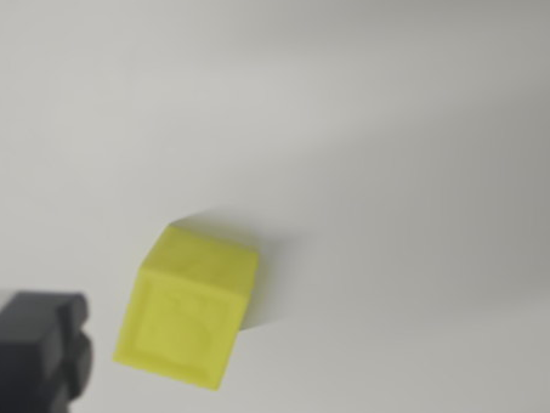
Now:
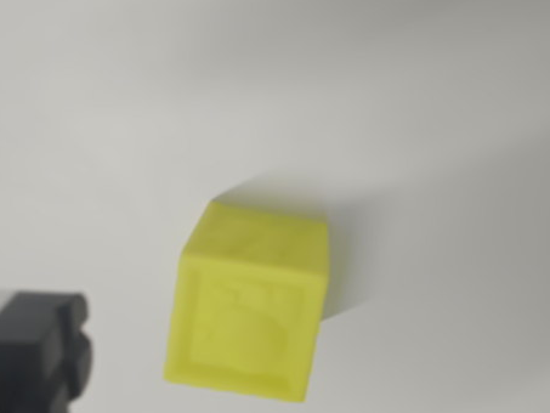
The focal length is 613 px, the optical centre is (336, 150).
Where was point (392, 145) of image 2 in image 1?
[316, 199]
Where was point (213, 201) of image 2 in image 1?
[170, 224]
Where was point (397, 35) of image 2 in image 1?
[329, 118]
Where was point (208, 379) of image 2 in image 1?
[147, 364]
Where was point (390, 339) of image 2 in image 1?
[296, 349]
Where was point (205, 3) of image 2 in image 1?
[185, 74]
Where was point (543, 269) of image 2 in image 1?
[421, 308]
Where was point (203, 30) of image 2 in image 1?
[180, 94]
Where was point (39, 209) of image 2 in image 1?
[29, 213]
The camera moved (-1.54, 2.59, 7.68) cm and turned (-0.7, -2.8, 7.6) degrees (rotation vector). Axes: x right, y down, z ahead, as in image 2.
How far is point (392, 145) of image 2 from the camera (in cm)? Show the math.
Same point in image 1: (316, 199)
Lens distortion: small
With the camera's turn undone = (316, 199) rotated by (0.7, 2.8, -7.6) degrees = (352, 192)
Disparity in y = 192 − 145 = 47 px
Pixels from centre = 192 − 150 = 42 px
Depth = (focal length × move down − pixels from centre × move ahead) / disparity = (613 × 2.59 − 42 × 7.68) / 47 = (1587.67 − 322.56) / 47 = 1265.11 / 47 = 26.9 cm
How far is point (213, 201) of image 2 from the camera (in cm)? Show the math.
Same point in image 1: (170, 224)
Lens distortion: small
With the camera's turn undone = (170, 224) rotated by (0.7, 2.8, -7.6) degrees = (212, 235)
Disparity in y = 235 − 201 = 34 px
Pixels from centre = 235 − 150 = 85 px
Depth = (focal length × move down − pixels from centre × move ahead) / disparity = (613 × 2.59 − 85 × 7.68) / 34 = (1587.67 − 652.8) / 34 = 934.87 / 34 = 27.5 cm
